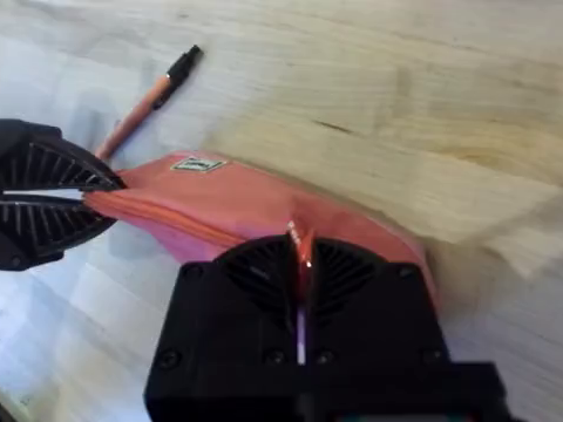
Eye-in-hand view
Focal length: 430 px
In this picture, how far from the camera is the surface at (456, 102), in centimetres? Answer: The depth is 24.7 cm.
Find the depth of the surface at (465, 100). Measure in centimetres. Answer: I'd say 24.4 cm.
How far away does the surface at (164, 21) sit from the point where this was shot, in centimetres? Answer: Roughly 37.5 cm from the viewpoint.
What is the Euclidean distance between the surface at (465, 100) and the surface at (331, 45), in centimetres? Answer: About 9.9 cm.
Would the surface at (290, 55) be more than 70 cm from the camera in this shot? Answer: no
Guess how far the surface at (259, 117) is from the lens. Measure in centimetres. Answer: The camera is 31.9 cm from the surface at (259, 117).
